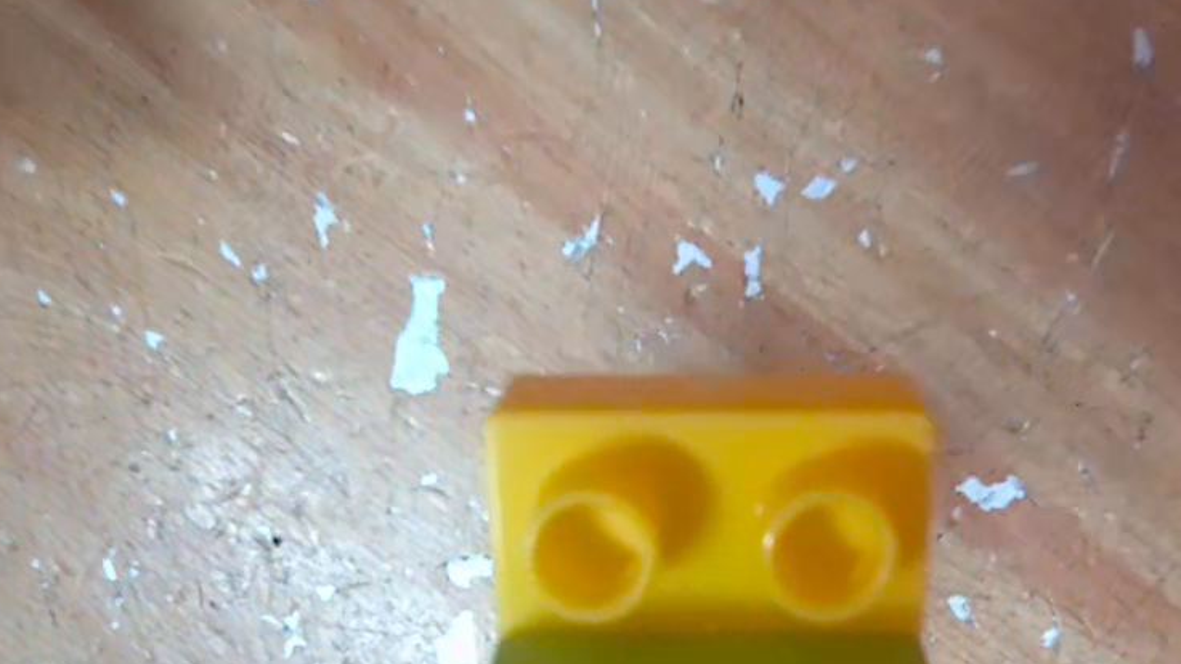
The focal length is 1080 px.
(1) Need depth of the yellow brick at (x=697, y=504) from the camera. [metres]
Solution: 0.075
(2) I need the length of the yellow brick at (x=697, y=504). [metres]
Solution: 0.031
